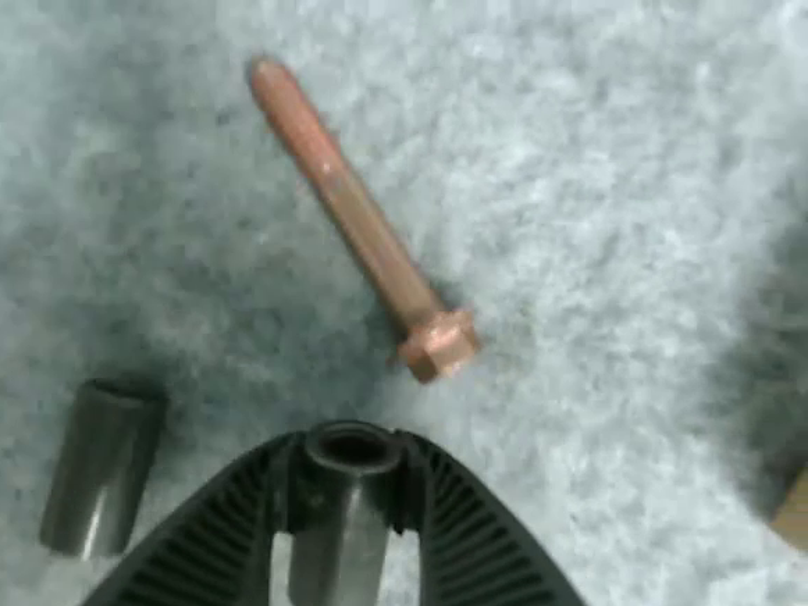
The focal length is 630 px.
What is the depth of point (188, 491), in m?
0.135
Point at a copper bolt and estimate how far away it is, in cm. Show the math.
Pixel: (441, 341)
Opposite edges: (249, 82), (458, 367)
Span in the image = sqrt((458 - 249)^2 + (367 - 82)^2) = 353 px
Real span: about 7.2 cm
Depth = focal length * real span / span in the image = 630 * 7.2 / 353 = 12.8 cm
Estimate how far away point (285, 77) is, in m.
0.126
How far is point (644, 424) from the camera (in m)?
0.128
